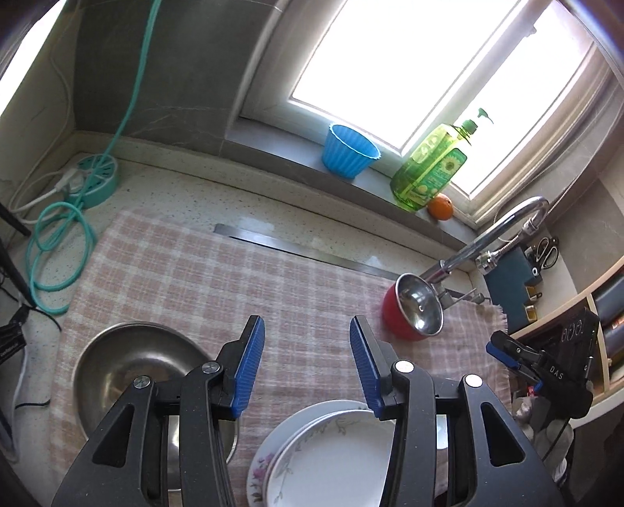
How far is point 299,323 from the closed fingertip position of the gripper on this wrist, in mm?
176

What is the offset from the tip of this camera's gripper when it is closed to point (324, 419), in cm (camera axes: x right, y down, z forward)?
(1.7, 11.9, 6.2)

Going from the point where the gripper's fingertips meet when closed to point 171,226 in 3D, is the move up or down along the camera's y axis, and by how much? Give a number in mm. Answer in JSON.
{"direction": "up", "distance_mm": 80}

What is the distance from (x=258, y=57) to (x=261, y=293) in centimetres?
38.0

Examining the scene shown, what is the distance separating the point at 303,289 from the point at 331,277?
0.057 m

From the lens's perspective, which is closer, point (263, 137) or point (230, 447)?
point (230, 447)

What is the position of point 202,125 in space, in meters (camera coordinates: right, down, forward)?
(-0.174, -0.222, 0.326)

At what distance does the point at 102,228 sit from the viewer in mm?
263

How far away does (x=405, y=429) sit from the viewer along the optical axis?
0.156ft

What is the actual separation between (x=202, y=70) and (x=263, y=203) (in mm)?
267

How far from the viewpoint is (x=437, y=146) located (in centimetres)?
38.2

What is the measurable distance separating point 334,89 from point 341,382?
53.0cm

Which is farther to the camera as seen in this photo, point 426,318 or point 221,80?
point 426,318

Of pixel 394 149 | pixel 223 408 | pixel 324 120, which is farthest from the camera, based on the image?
pixel 394 149

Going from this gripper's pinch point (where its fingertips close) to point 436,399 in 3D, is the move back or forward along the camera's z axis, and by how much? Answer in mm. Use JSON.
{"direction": "back", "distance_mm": 69}

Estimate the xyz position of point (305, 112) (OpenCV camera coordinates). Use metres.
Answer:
(-0.003, -0.300, 0.424)

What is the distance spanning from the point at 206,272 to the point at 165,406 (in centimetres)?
23.7

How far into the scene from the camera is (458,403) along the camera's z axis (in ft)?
0.193

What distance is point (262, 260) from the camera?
0.329m

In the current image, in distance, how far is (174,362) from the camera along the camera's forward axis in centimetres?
16.9

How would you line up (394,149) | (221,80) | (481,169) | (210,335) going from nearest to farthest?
(210,335)
(221,80)
(394,149)
(481,169)

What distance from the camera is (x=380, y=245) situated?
20.51 inches

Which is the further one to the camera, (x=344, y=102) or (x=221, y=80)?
(x=344, y=102)

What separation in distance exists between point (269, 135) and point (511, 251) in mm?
772

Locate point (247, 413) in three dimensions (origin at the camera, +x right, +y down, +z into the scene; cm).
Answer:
(-6.4, 16.5, 21.3)

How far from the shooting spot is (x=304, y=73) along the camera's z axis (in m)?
0.374

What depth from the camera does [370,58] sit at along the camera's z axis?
13.44 inches
